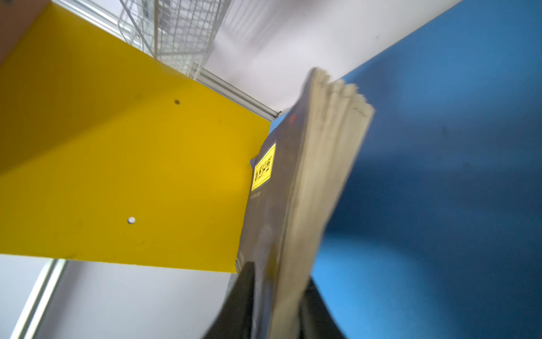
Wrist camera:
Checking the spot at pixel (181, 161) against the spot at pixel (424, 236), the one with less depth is the spot at pixel (424, 236).
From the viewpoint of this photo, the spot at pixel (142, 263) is 18.4 centimeters away.
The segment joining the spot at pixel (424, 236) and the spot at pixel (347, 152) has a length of 6.6 centimeters.
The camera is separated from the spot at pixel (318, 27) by 32.8 centimeters.
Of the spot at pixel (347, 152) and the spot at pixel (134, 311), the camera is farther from the spot at pixel (134, 311).
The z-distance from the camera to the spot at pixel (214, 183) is 23.4 centimeters.
